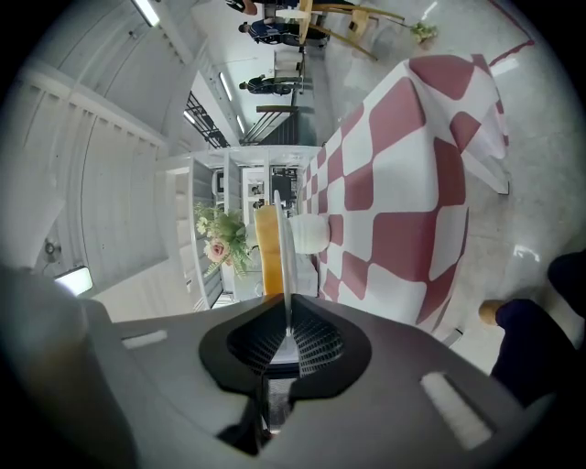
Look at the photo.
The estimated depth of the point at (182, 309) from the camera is 6.3ft.
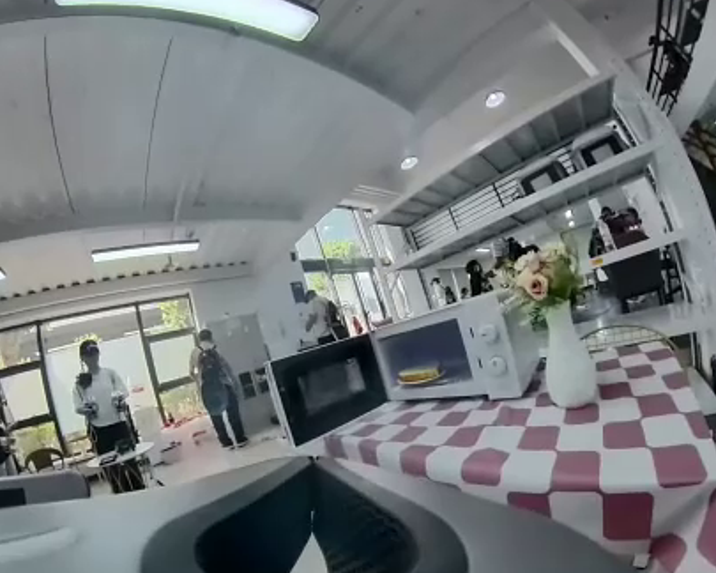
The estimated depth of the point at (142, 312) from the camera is 11.3ft.
